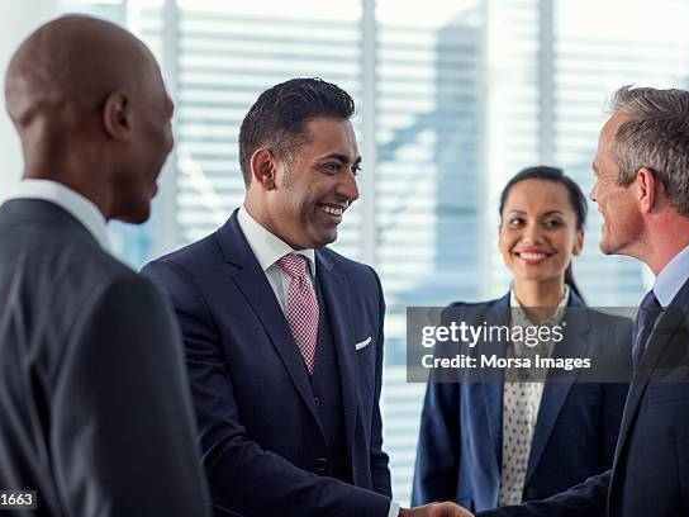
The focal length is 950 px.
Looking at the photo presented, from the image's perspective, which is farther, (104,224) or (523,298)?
(523,298)

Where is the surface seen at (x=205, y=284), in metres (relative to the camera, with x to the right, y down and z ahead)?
(-0.29, 0.06, 2.02)

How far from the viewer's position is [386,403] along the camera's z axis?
4.79 meters

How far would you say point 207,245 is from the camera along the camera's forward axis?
2.12m

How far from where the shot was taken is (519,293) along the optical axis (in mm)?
2889

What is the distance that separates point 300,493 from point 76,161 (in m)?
1.03

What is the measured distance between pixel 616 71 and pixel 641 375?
3640 mm

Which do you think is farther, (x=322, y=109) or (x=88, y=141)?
(x=322, y=109)

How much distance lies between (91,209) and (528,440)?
182cm

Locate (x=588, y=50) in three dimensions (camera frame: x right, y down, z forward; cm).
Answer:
(130, -111, 508)

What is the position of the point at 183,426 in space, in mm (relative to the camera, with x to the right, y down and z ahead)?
(-177, 184, 1043)

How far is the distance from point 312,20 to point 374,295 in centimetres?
265

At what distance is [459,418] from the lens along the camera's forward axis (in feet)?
9.17

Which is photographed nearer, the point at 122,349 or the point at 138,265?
the point at 122,349

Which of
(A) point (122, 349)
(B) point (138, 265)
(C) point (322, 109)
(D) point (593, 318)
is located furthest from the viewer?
(B) point (138, 265)

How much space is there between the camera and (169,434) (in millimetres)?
1021

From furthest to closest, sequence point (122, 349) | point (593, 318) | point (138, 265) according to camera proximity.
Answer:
point (138, 265), point (593, 318), point (122, 349)

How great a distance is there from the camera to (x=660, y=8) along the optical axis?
5198mm

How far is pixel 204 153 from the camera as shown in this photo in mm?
4546

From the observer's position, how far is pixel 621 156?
2034 millimetres

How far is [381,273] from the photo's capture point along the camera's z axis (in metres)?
4.79

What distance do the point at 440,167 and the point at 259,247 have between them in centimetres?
286

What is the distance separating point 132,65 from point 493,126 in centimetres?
396
